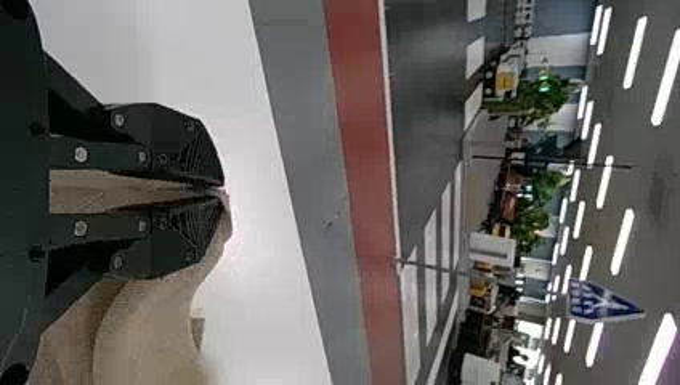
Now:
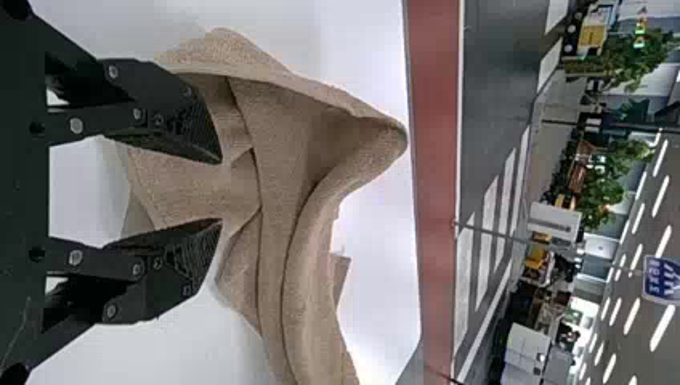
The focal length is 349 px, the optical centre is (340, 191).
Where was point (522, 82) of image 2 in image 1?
[449, 122]
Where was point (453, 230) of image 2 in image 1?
[394, 266]
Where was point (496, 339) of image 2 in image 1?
[451, 371]
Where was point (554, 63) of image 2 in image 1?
[477, 104]
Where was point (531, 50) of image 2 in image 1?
[456, 93]
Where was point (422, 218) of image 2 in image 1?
[362, 258]
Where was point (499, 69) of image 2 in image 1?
[427, 111]
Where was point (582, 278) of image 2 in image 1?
[525, 300]
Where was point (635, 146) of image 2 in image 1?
[553, 176]
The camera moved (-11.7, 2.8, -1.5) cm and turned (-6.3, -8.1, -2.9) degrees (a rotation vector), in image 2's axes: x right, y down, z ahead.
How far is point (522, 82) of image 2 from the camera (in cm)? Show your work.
Same point in image 1: (449, 122)
Lens distortion: small
Without the rotation = (449, 122) rotated by (6.3, 8.1, 2.9) degrees = (515, 83)
Disparity in x = 515 − 522 = -7 px, too small to triangulate
Estimated depth ≈ 492.0 cm
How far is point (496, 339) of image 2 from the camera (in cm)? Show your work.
Same point in image 1: (451, 371)
Lens distortion: small
Without the rotation = (451, 371) rotated by (6.3, 8.1, 2.9) degrees = (492, 339)
Disparity in x = 492 − 496 = -4 px, too small to triangulate
Estimated depth ≈ 786.9 cm
